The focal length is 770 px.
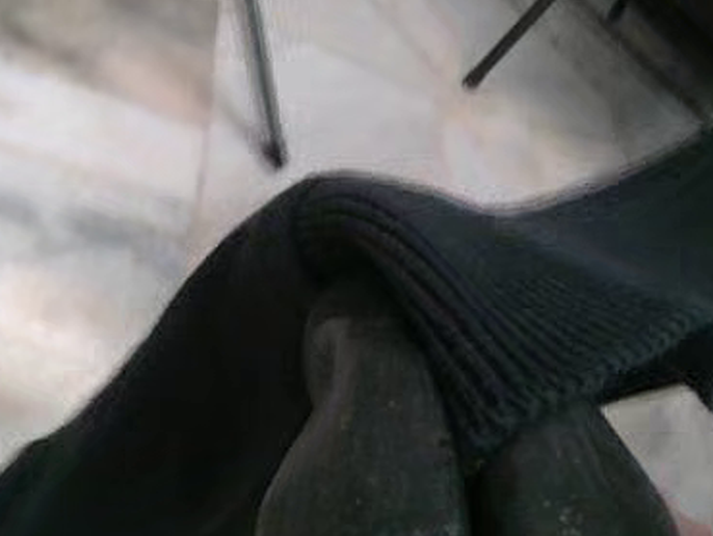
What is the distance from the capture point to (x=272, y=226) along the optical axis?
10.5 centimetres

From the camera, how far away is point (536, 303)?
0.229 feet

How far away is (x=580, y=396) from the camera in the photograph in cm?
6.4

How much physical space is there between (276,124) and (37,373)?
0.37 m

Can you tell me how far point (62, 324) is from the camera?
726mm

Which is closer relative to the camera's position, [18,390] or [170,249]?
[18,390]

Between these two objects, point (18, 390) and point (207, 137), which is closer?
point (18, 390)

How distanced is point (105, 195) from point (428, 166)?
40.4 centimetres

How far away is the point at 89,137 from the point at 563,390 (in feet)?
2.81

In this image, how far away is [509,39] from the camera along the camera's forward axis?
41.75 inches

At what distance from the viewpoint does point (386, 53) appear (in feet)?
3.56

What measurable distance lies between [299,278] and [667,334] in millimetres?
46

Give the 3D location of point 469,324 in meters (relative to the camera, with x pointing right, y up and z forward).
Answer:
(0.010, -0.005, 0.067)

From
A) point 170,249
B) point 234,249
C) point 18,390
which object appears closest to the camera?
point 234,249

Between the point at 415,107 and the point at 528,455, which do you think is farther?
the point at 415,107

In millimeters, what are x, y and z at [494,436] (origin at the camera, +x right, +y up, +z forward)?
(11, -13, 61)

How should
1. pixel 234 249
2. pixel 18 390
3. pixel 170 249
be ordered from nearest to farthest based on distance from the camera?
pixel 234 249, pixel 18 390, pixel 170 249

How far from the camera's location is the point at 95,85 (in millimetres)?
886

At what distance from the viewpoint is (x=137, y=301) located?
0.77m

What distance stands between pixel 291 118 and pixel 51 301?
1.233 ft

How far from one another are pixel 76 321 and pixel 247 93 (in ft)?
1.21

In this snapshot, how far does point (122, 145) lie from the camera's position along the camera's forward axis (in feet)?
2.80

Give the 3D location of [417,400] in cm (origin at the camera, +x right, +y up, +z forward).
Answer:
(0.5, -1.1, 6.2)
